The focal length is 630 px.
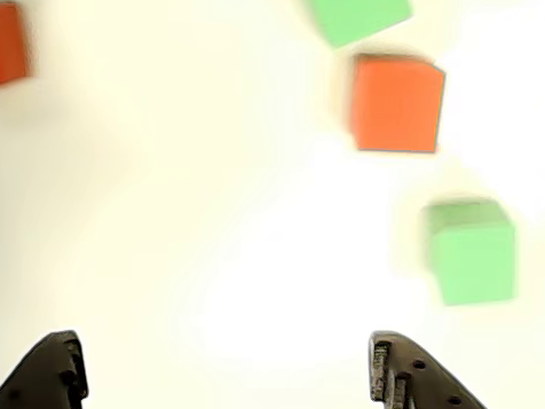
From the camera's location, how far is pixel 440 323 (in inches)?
7.48

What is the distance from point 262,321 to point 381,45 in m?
0.089

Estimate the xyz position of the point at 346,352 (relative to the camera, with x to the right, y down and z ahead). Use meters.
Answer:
(0.023, 0.046, 0.192)

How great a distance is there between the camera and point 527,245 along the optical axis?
184 millimetres

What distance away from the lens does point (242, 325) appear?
0.622ft

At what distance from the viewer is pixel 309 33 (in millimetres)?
169

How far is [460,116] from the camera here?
174 millimetres

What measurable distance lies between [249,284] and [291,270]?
0.043 ft

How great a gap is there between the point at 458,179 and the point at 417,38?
43mm

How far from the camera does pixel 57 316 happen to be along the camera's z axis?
0.617 ft

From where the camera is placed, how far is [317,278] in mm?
186

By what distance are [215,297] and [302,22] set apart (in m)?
0.084

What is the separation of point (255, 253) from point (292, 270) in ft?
0.039

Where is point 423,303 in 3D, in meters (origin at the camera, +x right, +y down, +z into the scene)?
(0.046, 0.030, 0.188)

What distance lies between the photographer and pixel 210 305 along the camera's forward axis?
0.188 metres

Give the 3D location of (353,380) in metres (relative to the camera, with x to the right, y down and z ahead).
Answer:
(0.026, 0.056, 0.194)

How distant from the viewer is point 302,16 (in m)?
0.168
